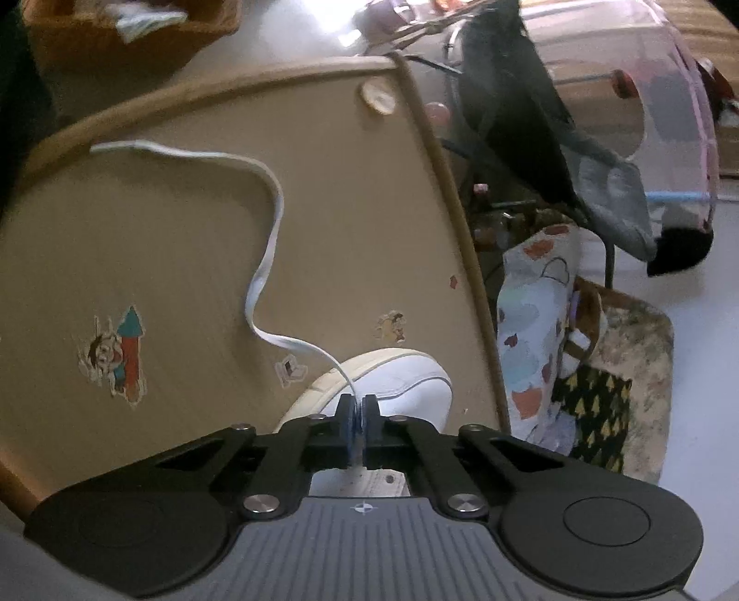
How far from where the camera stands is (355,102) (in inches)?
8.69

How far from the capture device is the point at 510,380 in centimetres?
87.4

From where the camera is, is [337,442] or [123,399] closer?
[337,442]

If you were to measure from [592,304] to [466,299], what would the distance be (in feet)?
3.483

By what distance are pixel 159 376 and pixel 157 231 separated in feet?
0.217

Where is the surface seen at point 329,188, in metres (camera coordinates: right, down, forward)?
(-0.023, -0.084, 0.209)

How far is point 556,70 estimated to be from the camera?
1.692 m

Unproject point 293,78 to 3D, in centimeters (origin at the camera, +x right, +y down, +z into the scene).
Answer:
(-4.6, -15.5, 18.0)

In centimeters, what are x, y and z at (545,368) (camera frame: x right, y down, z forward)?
(51.2, 13.3, 88.4)

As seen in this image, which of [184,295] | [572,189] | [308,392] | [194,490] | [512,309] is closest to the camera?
[194,490]

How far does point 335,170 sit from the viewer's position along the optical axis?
212 millimetres

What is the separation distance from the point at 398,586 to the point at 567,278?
1.218 m

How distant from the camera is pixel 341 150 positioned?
8.47 inches

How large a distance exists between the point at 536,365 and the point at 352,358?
813mm

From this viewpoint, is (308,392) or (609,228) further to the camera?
(609,228)

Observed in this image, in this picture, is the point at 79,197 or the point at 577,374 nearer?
the point at 79,197

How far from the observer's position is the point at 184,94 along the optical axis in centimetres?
13.2

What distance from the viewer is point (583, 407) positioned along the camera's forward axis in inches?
41.06

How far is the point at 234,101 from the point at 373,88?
0.125 meters

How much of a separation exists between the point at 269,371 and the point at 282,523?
13.5 cm

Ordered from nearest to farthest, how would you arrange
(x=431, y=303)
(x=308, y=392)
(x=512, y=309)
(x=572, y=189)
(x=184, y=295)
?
(x=184, y=295) → (x=308, y=392) → (x=431, y=303) → (x=572, y=189) → (x=512, y=309)

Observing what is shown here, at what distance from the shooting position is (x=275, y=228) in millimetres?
177

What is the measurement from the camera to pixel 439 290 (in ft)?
1.015
